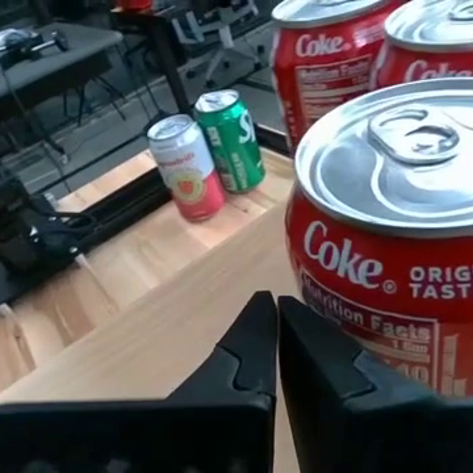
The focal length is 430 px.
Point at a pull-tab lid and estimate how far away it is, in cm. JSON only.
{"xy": [434, 25], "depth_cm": 12.6}
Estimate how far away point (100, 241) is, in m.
0.576
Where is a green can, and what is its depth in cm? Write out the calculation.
Position in the image: (226, 122)
Endpoints: (214, 92), (251, 188)
Size in the image = sqrt((251 - 214)^2 + (188 - 92)^2) = 103 px
Actual size ≈ 12.8 cm
Depth = focal length * actual size / size in the image = 430 * 12.8 / 103 = 53.4 cm
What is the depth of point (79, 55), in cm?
84.8
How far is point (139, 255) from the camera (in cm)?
53.3
